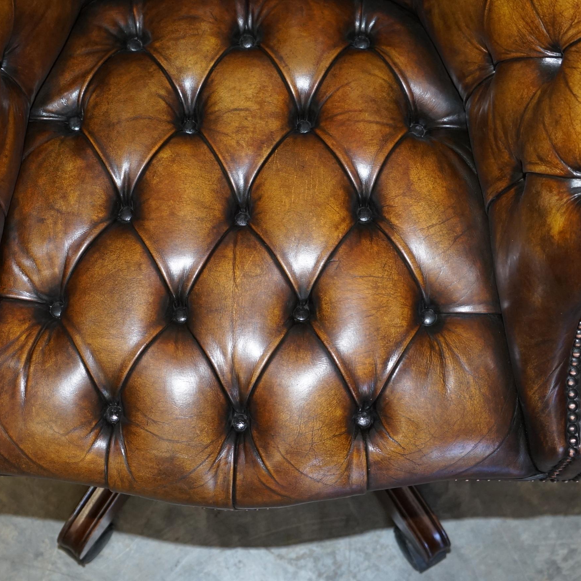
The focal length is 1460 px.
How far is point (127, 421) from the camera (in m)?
1.390
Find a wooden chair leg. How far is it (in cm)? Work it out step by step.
Position in the image: (415, 527)
Edges: (394, 488), (436, 563)
Span in the image = sqrt((436 - 394)^2 + (563 - 488)^2) = 86 px
Actual span: about 9.9 cm
Depth = focal length * actual span / span in the image = 1460 * 9.9 / 86 = 168.1 cm
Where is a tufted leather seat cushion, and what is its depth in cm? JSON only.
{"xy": [248, 257], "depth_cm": 141.3}
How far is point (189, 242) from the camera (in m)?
1.416
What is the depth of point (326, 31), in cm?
150.7
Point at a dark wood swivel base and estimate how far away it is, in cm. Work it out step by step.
Position in the image: (395, 503)
Edges: (63, 526), (441, 526)
Span in the image = 441 - 63 = 378 px
Actual span: about 44.1 cm
Depth = focal length * actual span / span in the image = 1460 * 44.1 / 378 = 170.3 cm
